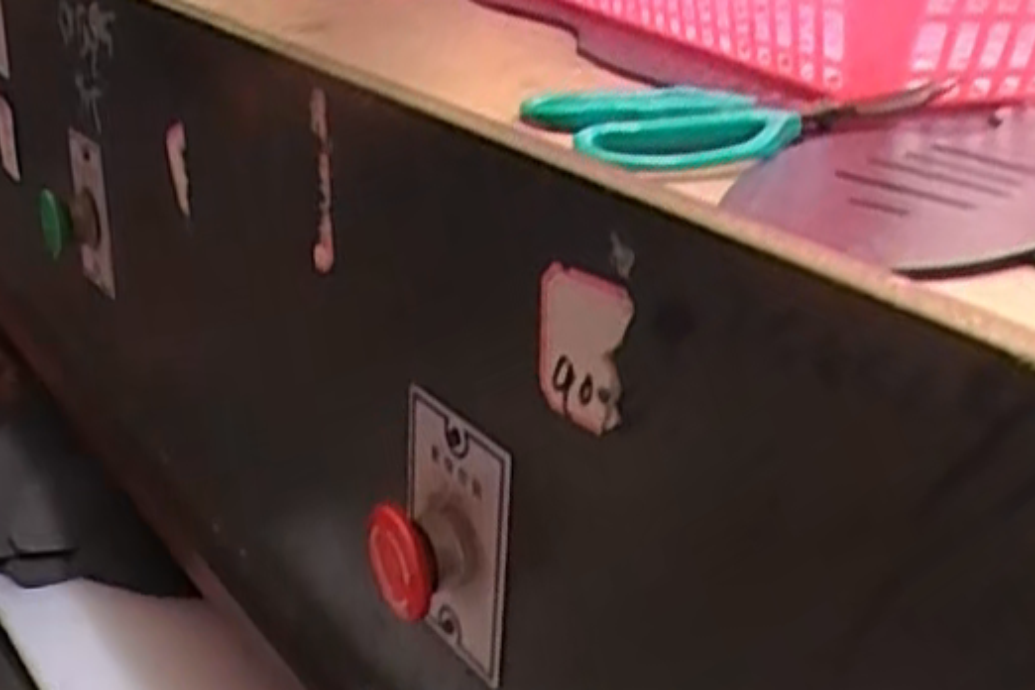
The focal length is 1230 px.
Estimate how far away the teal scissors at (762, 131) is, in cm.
43.2
